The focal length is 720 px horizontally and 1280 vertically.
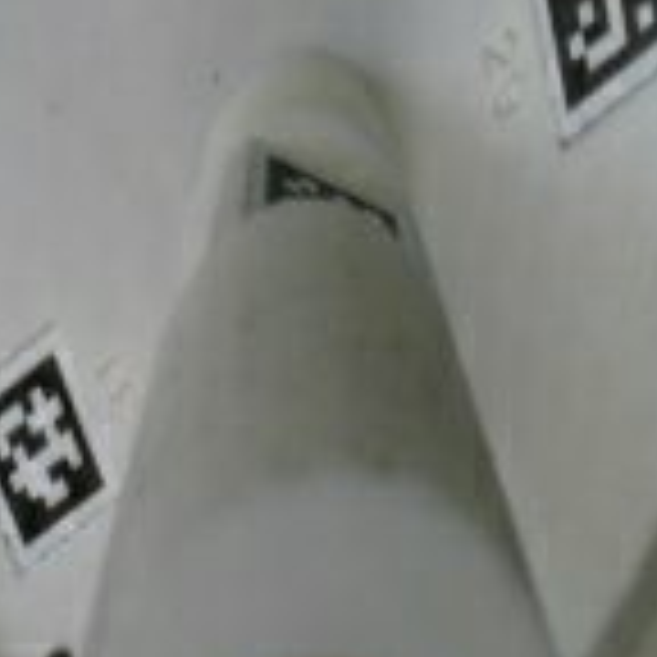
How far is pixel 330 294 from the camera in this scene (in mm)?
71

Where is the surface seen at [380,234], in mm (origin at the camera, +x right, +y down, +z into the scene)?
(6, -6, 86)

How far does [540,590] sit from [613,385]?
0.105 ft

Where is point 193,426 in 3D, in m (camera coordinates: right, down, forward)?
(-0.012, 0.005, 0.062)

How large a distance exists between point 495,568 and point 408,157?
9.5 cm

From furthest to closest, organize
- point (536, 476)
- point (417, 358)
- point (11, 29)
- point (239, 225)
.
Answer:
1. point (536, 476)
2. point (11, 29)
3. point (239, 225)
4. point (417, 358)

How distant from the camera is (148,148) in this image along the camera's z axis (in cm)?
14.2

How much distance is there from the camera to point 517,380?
15.5cm

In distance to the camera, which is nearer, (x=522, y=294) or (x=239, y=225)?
(x=239, y=225)

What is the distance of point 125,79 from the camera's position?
0.139 meters

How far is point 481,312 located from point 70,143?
85mm

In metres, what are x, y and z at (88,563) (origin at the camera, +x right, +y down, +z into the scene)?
(-0.054, 0.030, 0.163)

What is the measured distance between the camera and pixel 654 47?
13.9 centimetres

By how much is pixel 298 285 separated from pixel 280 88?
0.066 metres

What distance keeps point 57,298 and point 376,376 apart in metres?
0.106

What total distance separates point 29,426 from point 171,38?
0.058m

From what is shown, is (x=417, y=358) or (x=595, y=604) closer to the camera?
(x=417, y=358)

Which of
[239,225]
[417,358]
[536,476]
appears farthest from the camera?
[536,476]

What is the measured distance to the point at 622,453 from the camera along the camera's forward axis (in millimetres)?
159

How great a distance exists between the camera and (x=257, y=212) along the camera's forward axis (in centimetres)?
8.8

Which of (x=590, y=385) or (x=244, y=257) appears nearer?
(x=244, y=257)

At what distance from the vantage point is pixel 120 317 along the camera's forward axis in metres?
0.150

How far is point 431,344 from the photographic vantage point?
72 millimetres
